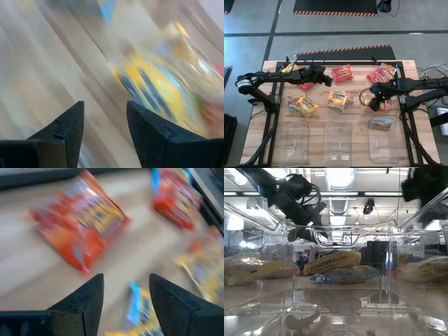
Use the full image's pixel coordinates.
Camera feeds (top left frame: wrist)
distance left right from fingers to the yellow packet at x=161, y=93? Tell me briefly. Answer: 6.7 centimeters right, more or less.
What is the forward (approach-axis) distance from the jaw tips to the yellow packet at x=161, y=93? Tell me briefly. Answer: 6.5 centimeters from the fingertips.
